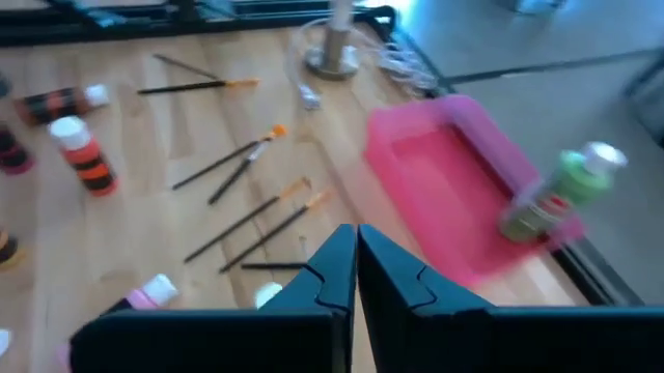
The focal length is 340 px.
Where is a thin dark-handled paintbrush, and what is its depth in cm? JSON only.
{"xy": [292, 190], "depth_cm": 44.7}
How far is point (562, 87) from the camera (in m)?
2.320
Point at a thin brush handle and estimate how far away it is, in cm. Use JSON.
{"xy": [273, 200], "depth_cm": 43.0}
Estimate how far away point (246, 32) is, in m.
0.638
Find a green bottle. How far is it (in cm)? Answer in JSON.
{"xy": [582, 179], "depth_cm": 34.9}
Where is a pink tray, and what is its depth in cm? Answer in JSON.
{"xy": [450, 167], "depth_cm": 51.8}
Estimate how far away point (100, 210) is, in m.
0.385
